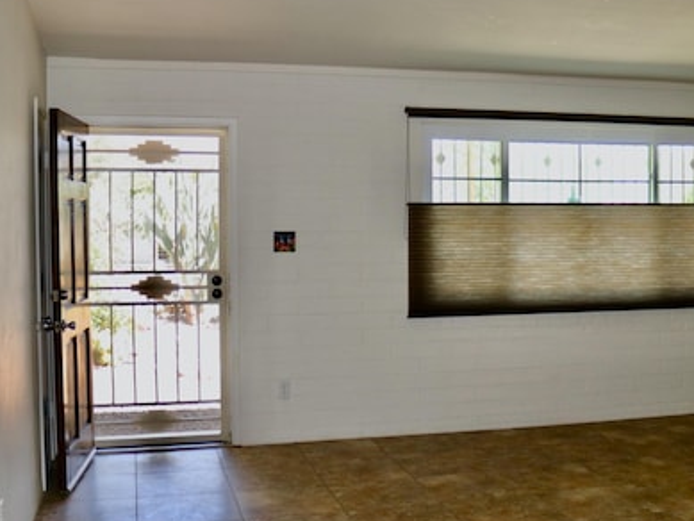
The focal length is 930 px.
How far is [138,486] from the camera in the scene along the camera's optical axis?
5211mm

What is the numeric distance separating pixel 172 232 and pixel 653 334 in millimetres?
3649

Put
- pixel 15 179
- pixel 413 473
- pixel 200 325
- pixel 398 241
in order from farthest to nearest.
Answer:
pixel 200 325
pixel 398 241
pixel 413 473
pixel 15 179

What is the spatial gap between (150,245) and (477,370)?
255cm

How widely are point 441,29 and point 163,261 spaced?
2.99 meters

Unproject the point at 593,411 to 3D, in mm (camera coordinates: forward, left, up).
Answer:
(6655, -1800, -1103)

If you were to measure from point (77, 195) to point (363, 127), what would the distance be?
1.90 m

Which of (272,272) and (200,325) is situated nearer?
(272,272)

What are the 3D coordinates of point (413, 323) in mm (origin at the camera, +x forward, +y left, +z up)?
(6308, -453, -433)

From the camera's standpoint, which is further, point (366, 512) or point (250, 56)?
point (250, 56)

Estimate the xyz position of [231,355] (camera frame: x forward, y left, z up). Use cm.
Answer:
(612, 75, -62)

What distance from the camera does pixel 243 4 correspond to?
448 cm

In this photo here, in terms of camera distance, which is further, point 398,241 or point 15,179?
point 398,241

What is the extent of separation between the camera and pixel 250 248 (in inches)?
240

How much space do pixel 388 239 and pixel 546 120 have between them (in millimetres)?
1424

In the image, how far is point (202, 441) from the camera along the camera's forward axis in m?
6.22

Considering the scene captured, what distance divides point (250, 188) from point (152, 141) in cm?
115

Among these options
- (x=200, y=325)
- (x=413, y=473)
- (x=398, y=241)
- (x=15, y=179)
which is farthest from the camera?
(x=200, y=325)

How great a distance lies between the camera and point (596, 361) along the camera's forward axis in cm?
665

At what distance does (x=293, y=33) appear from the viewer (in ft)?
16.7

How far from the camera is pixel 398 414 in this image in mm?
6310

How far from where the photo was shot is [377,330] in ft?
20.6

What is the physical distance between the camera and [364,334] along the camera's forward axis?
625 centimetres
